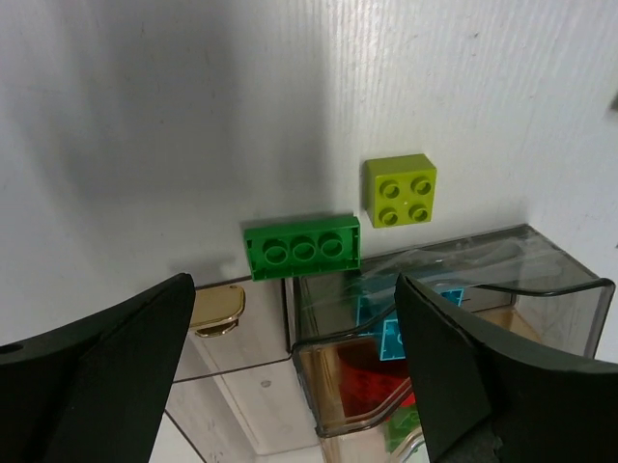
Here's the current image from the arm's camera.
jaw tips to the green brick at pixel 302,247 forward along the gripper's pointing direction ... 5.1 cm
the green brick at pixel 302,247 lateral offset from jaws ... Right: 0.2 cm
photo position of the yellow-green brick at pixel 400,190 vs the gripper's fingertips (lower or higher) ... Higher
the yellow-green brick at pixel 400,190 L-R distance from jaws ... Right: 5.0 cm
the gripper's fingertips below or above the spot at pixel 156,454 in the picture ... Above
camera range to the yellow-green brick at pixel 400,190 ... 18.5 cm
